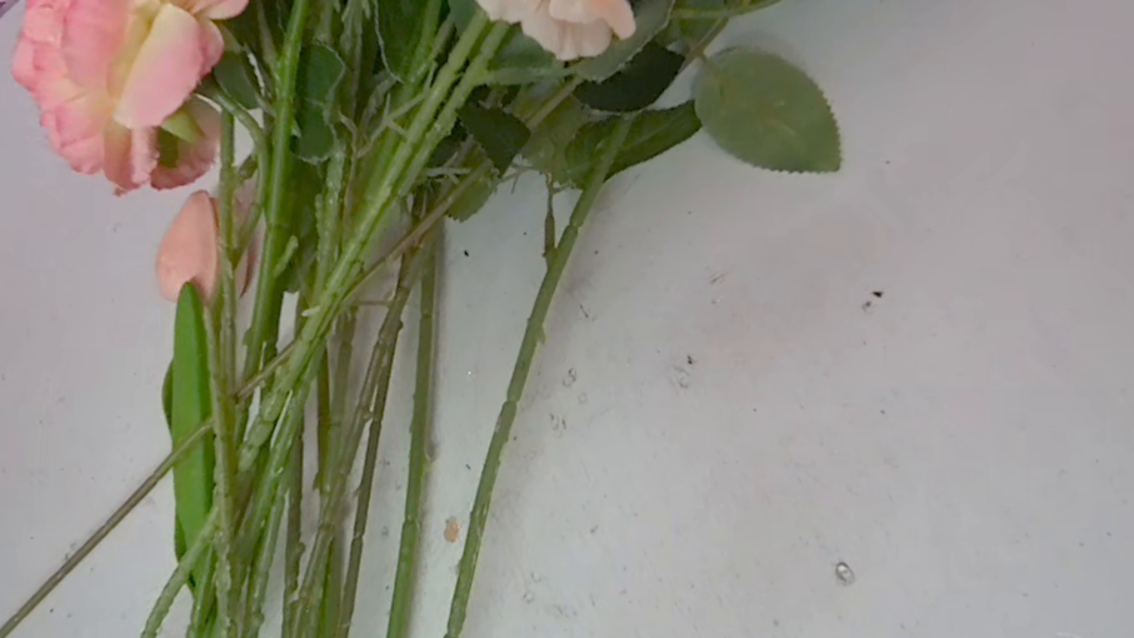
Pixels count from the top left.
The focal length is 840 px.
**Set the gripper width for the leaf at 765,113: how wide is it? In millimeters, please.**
I'd put it at 42 mm.

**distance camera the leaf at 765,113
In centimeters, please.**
The camera is 27.4 cm from the leaf at 765,113.

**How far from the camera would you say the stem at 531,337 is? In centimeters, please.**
Somewhere near 27.3 cm.

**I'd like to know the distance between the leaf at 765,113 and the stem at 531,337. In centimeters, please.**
That's roughly 10.3 cm.

